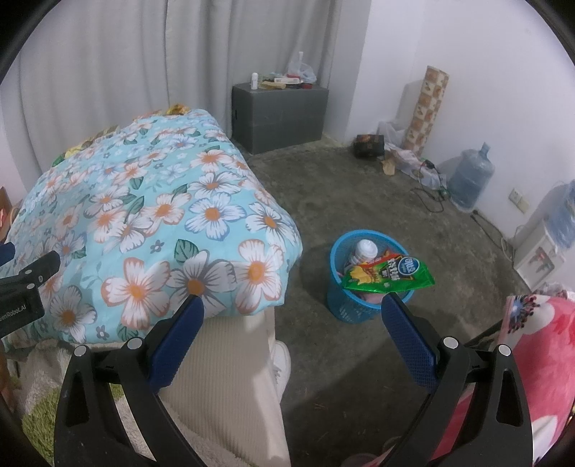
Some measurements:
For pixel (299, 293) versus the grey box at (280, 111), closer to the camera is pixel (299, 293).
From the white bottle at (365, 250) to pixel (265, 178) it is 0.705 metres.
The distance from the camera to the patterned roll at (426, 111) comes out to 1.109 metres.
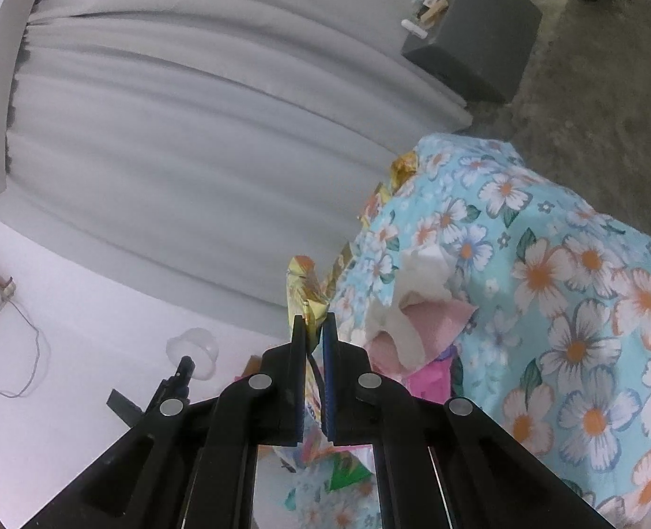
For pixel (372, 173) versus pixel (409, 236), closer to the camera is pixel (409, 236).
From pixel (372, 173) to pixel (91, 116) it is 1.279 metres.
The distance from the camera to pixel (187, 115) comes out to 0.936 metres.
